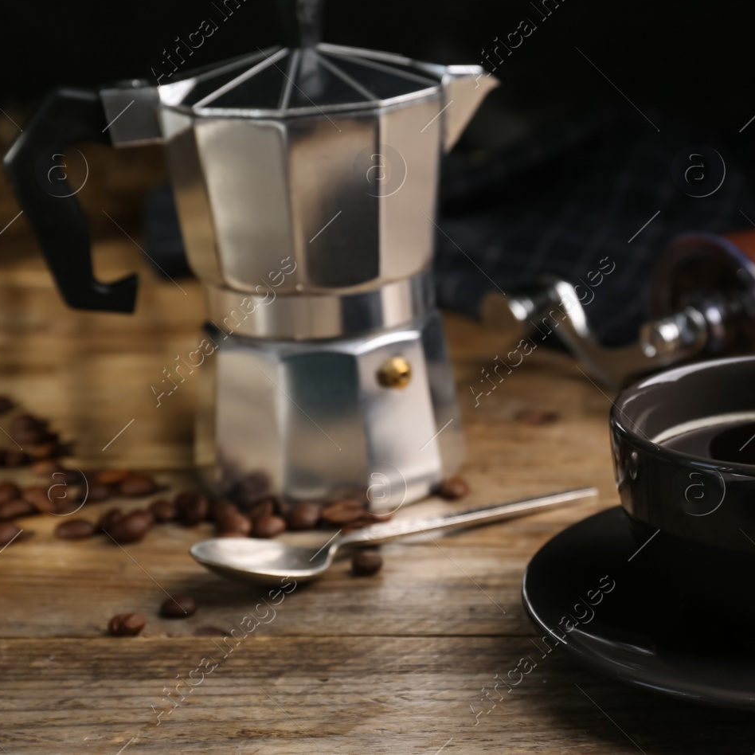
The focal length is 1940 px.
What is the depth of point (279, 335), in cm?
62.3
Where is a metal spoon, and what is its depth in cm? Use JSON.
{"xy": [316, 564], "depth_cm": 57.9}
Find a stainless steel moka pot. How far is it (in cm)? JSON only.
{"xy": [287, 251], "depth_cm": 60.5}
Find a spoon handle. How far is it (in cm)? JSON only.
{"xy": [463, 518], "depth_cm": 61.9}
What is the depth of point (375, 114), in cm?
59.3
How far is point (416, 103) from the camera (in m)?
0.60
